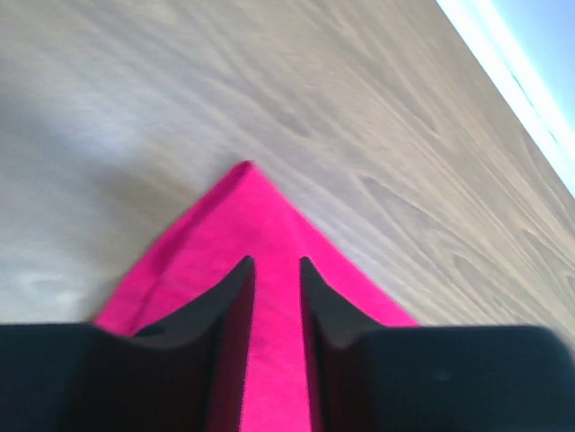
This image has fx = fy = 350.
Point (x=480, y=228) lies at roughly 31.9 centimeters from the camera.
The camera depth at point (x=506, y=368) is 3.1 centimeters.
From the lens, point (x=414, y=248) is about 29.1 centimeters away.
